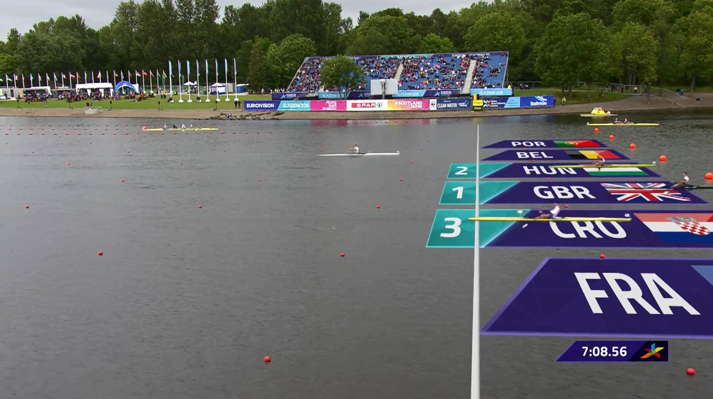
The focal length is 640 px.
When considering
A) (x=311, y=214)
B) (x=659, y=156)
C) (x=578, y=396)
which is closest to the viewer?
(x=578, y=396)

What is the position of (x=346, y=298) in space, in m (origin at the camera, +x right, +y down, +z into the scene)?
(-0.30, 3.08, 19.73)

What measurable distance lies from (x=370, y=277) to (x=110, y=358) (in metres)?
8.79

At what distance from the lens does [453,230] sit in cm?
2683

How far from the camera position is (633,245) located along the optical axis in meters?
23.8

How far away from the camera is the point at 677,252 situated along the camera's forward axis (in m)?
22.9

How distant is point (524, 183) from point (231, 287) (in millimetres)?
21630

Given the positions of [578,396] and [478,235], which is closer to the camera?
[578,396]

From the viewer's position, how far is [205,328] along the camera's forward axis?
17922mm

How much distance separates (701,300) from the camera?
59.4ft

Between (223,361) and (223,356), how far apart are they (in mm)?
323

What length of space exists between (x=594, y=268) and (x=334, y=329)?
9.45 meters

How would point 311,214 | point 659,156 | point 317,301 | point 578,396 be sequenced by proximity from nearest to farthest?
point 578,396 → point 317,301 → point 311,214 → point 659,156

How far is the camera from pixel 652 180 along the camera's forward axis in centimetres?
3662

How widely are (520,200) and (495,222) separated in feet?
17.0

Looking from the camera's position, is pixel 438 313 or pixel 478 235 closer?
pixel 438 313

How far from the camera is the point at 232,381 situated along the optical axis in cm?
1487

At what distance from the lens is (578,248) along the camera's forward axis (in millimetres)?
23547

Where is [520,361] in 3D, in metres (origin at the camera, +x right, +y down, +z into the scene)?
(3.93, 3.89, 15.26)

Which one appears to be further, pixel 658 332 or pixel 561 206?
pixel 561 206

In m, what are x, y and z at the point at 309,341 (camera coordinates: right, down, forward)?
(-1.23, 3.75, 16.83)

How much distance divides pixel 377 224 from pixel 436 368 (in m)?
13.7

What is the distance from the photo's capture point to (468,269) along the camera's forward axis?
2189 centimetres
